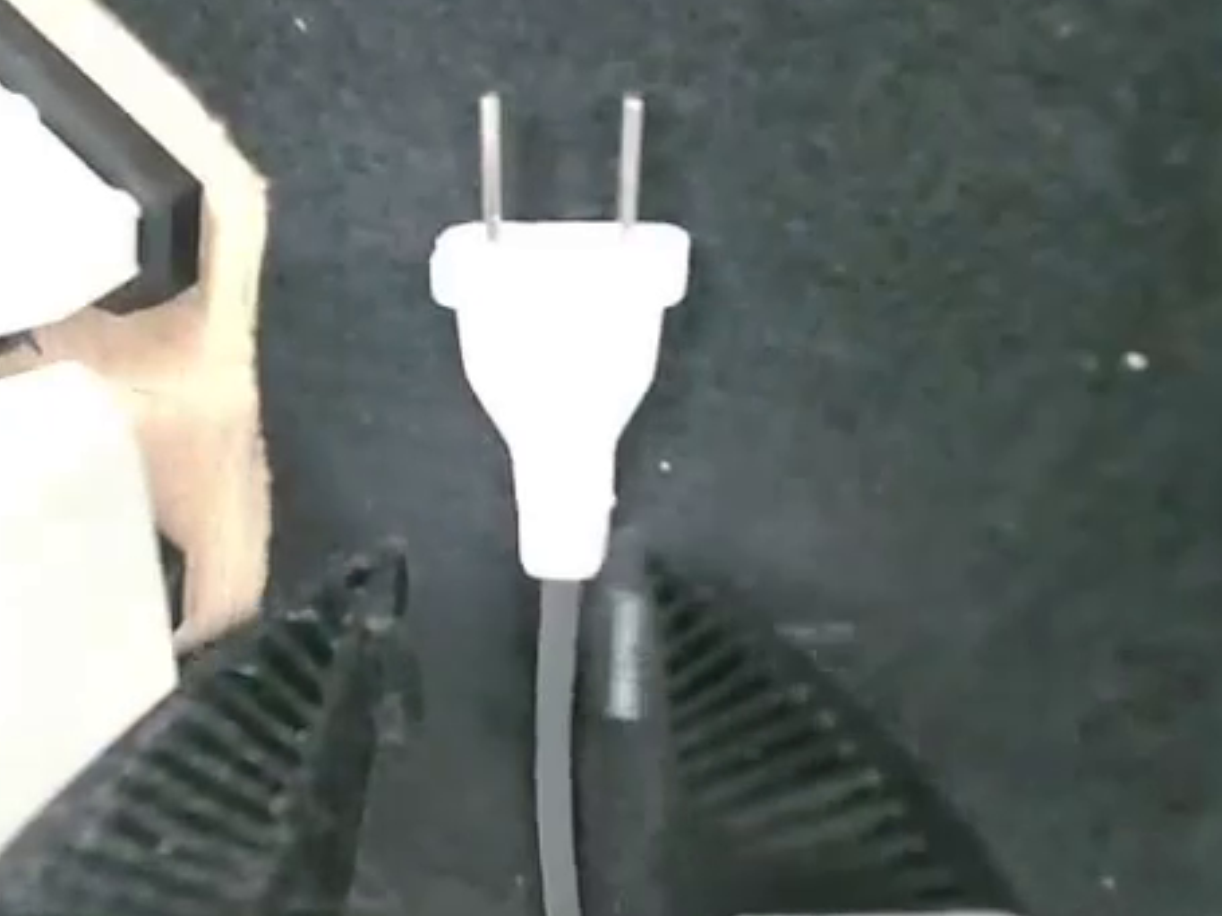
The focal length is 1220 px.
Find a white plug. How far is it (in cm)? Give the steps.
Location: (559, 302)
Edge pixels: (433, 292), (657, 359)
Span in the image = sqrt((657 - 433)^2 + (359 - 292)^2) = 234 px
Physical span ≈ 2.4 cm
Depth = focal length * physical span / span in the image = 1220 * 2.4 / 234 = 12.5 cm
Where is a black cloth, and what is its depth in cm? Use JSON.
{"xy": [1003, 71], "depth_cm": 10.9}
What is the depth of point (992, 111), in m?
0.111
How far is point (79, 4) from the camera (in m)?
0.128
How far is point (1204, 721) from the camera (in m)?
0.132
